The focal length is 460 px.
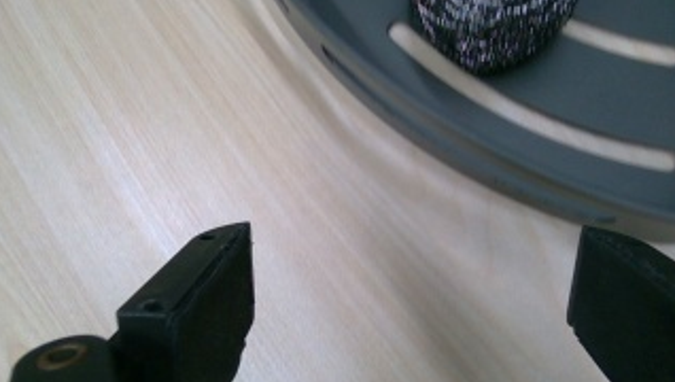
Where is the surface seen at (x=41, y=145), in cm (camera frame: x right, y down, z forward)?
(-12.3, -1.9, 20.2)

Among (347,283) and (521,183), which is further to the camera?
(347,283)

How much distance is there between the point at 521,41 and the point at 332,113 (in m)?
0.073

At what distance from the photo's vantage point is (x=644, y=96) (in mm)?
166

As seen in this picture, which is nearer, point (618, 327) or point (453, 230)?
point (618, 327)

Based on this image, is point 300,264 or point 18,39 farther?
point 18,39

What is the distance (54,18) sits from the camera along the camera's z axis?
21.2 cm

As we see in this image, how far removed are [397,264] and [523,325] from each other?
0.163 ft

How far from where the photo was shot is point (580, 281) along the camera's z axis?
91mm

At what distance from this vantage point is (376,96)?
0.549ft

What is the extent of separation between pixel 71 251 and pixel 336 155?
114 mm

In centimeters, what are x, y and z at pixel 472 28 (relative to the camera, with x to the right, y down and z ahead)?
(4.4, -5.2, 14.9)

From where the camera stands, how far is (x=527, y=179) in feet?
0.460

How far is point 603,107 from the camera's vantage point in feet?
0.549

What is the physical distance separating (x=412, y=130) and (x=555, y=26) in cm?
5.9

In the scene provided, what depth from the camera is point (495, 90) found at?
175 millimetres

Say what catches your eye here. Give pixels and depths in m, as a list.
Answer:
- scouring ball (495, 3): 0.142 m

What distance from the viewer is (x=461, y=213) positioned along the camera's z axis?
16.9cm
